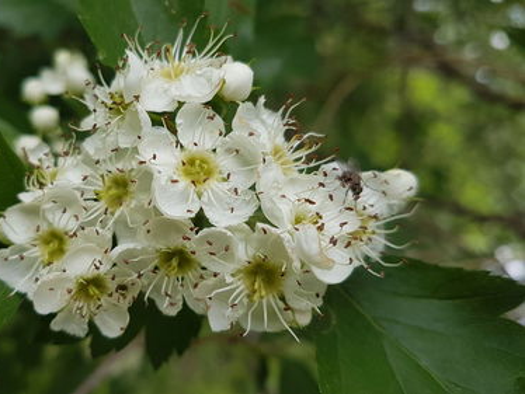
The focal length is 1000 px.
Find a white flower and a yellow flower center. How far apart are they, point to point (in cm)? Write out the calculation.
White flower: pixel (176, 261), depth ≈ 13.7 cm
Yellow flower center: pixel (261, 278), depth ≈ 13.7 cm
Difference in the image plane ≈ 1.2 cm
Depth difference = 13.7 - 13.7 = 0.0 cm
Total distance = √(difference in the image plane² + depth difference²) = √(1.2² + 0.0²) = 1.2 cm
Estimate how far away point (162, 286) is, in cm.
13.9
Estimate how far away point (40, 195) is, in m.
0.140
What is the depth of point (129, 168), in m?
0.137
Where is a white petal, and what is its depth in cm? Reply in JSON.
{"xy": [239, 160], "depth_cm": 13.7}
